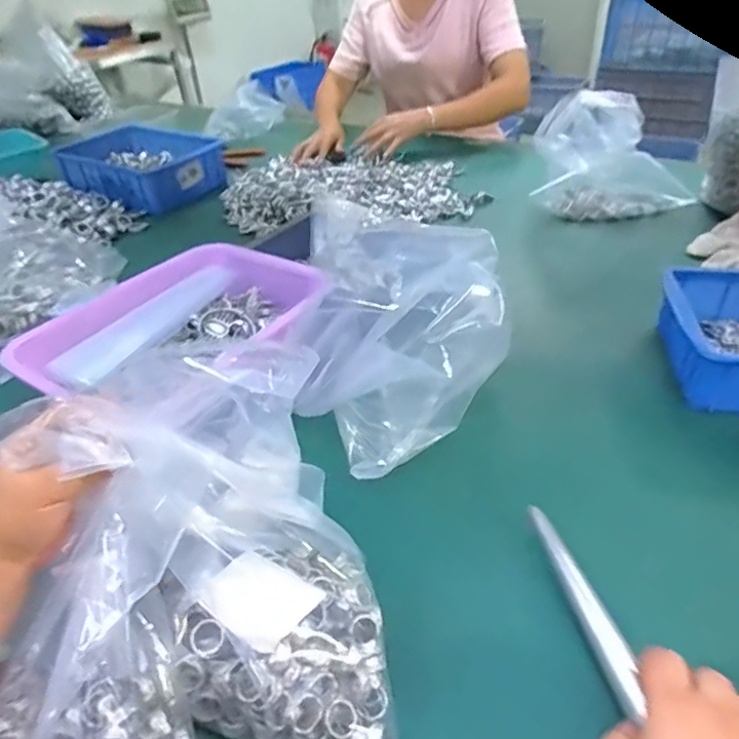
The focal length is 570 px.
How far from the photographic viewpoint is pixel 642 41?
7.619 ft

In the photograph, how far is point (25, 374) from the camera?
1.884ft

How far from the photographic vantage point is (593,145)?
0.904 m

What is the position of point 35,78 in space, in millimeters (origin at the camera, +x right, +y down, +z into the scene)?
(-926, -807, 1578)

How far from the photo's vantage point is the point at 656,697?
0.287 metres

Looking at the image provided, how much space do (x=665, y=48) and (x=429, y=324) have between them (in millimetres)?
2581

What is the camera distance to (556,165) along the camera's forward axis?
0.986 metres

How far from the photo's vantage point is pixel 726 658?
0.381 m

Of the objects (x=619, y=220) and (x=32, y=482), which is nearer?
(x=32, y=482)

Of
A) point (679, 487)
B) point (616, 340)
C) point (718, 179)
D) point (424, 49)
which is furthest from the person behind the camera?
point (424, 49)

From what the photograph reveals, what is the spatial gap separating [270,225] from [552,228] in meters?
0.470

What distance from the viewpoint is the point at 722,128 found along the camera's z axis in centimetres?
80.9

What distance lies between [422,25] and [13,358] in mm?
1125

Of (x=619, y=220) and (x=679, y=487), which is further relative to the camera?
(x=619, y=220)

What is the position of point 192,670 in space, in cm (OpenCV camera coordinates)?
(-11.0, 18.7, 35.2)

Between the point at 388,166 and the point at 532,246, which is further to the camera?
the point at 388,166

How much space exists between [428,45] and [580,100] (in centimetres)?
53.5

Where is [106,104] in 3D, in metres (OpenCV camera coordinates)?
(-0.762, -0.768, 1.646)

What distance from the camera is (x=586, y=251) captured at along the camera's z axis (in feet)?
2.847

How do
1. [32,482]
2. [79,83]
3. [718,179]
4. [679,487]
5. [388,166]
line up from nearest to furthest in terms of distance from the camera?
[32,482], [679,487], [718,179], [388,166], [79,83]

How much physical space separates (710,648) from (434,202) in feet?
2.515

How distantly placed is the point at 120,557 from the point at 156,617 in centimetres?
6.1

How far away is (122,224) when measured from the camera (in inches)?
39.72
